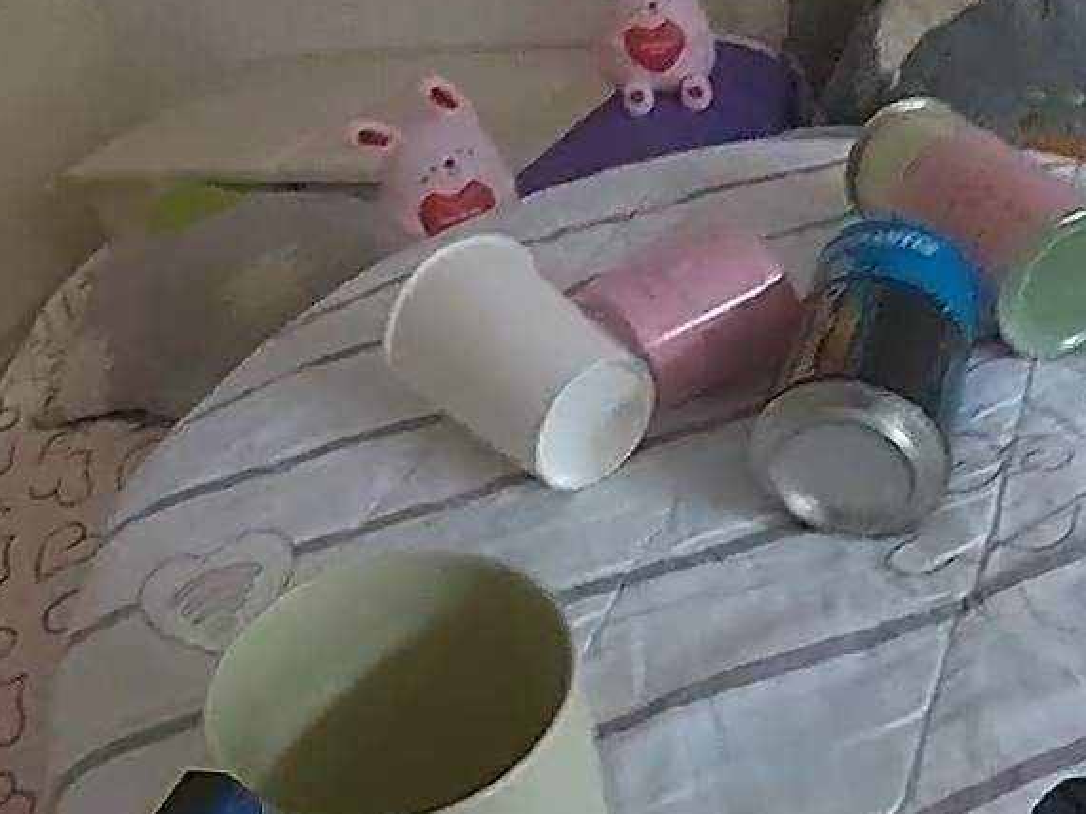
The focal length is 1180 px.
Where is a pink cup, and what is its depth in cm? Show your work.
Position in the image: (710, 312)
Endpoints: (639, 355), (778, 262)
Span in pixels = √((778 − 639)² + (355 − 262)²) = 167 px
Real span ≈ 6.4 cm
Distance = focal length × real span / span in pixels = 1180 × 6.4 / 167 = 45.2 cm
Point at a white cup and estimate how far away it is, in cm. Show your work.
Position in the image: (487, 339)
Endpoints: (416, 268), (615, 467)
Span in pixels = √((615 − 416)² + (467 − 268)²) = 281 px
Real span ≈ 10.5 cm
Distance = focal length × real span / span in pixels = 1180 × 10.5 / 281 = 44.1 cm
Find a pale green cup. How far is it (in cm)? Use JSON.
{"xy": [402, 716], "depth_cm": 26.9}
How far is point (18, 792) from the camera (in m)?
0.91
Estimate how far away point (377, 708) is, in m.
0.27
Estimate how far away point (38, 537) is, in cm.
119.6
